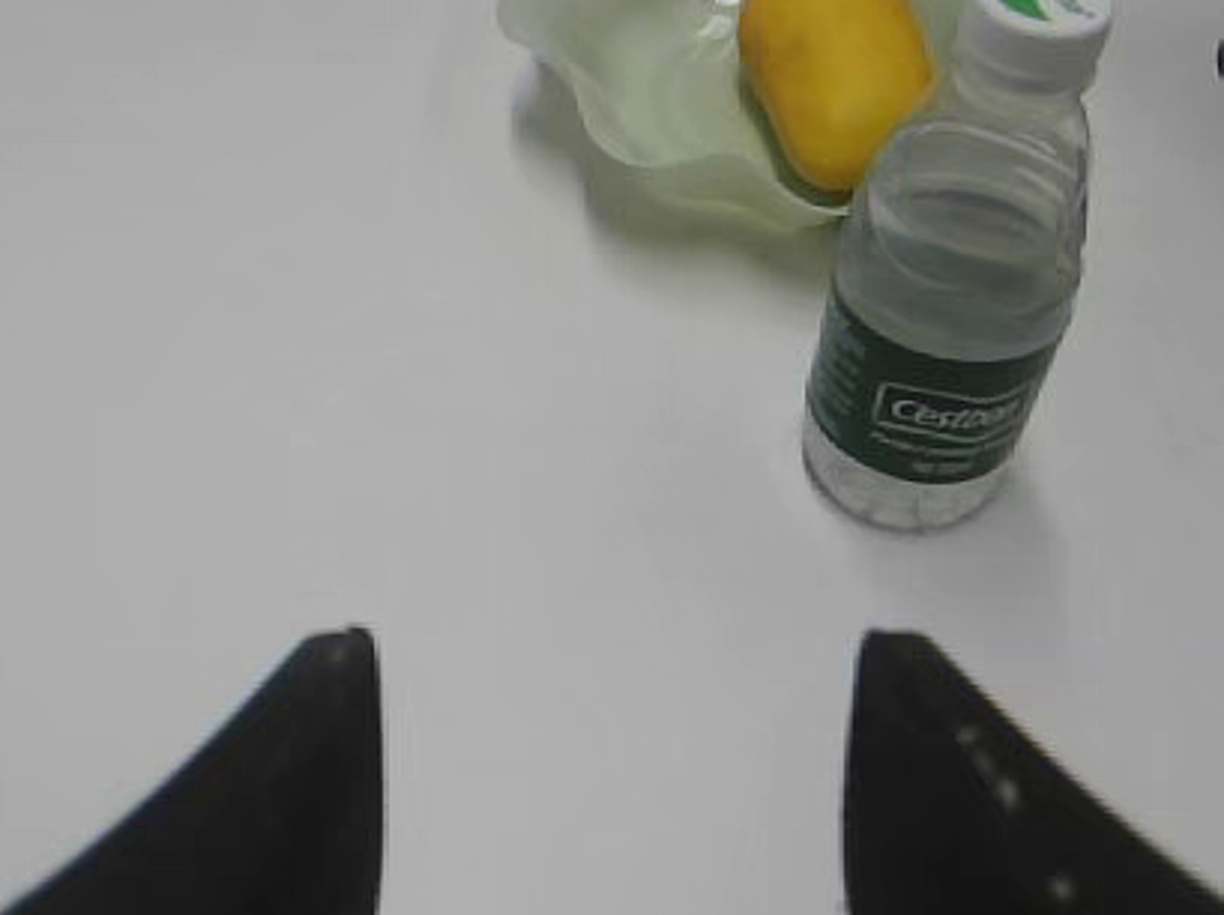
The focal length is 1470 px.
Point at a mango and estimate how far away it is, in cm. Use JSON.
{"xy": [833, 52], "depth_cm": 50.6}
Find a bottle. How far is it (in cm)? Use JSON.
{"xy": [959, 249], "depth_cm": 35.3}
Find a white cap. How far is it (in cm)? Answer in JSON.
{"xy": [1033, 25], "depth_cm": 31.6}
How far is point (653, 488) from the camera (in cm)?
43.7
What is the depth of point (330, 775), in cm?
10.0
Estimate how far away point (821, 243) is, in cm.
51.2
